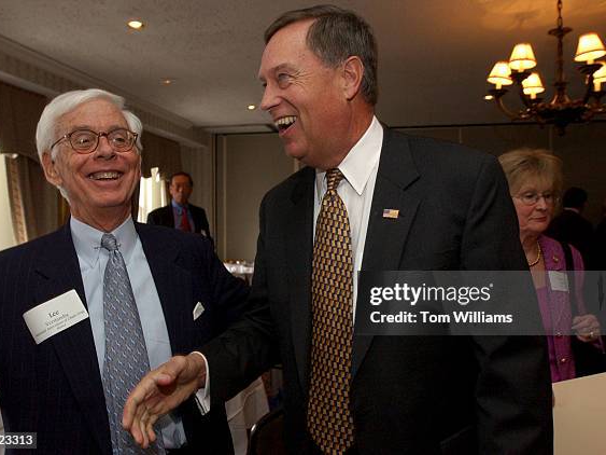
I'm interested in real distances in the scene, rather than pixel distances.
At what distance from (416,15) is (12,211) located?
474 centimetres

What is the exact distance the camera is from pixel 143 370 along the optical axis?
1.37 m

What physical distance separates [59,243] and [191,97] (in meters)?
6.69

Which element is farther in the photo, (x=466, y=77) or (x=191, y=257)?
(x=466, y=77)

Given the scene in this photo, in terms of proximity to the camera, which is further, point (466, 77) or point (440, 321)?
point (466, 77)

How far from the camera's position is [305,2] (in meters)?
4.41

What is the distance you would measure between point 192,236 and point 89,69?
5.50 metres

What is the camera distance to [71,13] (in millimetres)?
4670

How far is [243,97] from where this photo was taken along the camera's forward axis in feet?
25.6

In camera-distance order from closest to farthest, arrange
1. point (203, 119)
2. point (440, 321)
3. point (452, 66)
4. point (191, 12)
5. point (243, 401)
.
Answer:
point (440, 321)
point (243, 401)
point (191, 12)
point (452, 66)
point (203, 119)

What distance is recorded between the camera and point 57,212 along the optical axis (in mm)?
6762

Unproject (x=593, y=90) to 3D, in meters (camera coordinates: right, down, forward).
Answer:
(2.64, -1.25, 5.01)

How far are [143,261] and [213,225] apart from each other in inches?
370

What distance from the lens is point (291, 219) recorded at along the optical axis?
1406mm

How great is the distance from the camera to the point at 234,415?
243 cm

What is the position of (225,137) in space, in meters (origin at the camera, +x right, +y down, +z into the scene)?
(-1.54, -1.79, 10.90)

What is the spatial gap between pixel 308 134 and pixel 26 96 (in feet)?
19.3

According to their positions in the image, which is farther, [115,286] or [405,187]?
[115,286]

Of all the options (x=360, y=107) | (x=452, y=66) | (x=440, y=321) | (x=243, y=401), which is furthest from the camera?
(x=452, y=66)

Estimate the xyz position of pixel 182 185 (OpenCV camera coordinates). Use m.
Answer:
(-1.52, -0.52, 6.89)

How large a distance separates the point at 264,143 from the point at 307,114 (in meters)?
9.61

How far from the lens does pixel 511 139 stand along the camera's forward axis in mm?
9940

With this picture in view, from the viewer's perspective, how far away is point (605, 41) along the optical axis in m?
5.66
